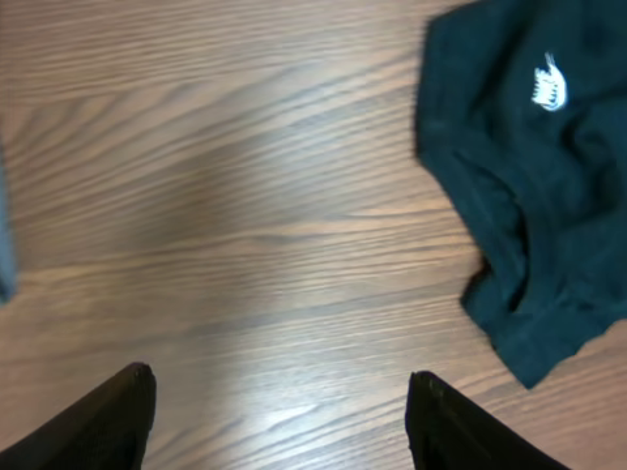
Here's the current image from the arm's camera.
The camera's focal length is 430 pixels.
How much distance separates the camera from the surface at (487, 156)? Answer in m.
0.344 m.
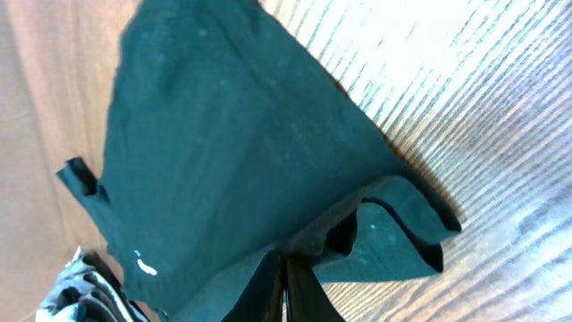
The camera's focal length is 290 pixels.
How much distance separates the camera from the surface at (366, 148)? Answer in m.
0.163 m.
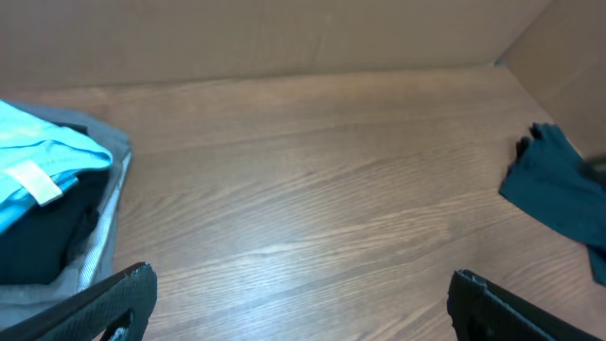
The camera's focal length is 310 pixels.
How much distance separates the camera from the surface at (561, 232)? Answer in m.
0.665 m.
